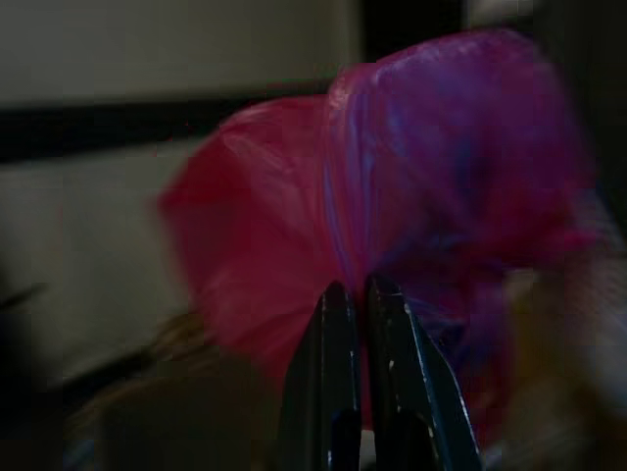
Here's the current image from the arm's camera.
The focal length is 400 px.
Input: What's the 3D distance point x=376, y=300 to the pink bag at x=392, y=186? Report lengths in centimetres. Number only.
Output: 4.2
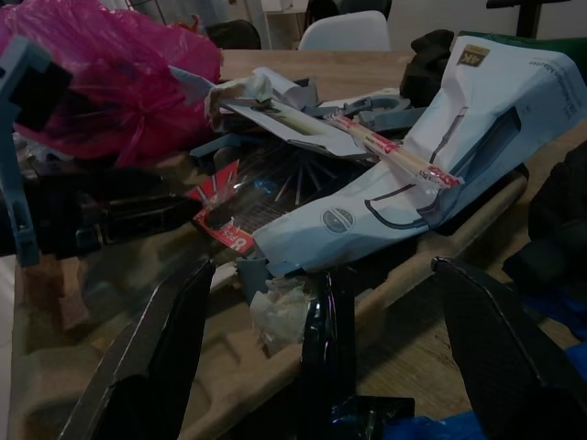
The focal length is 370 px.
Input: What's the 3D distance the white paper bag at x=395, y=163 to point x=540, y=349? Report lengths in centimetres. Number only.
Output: 16.5
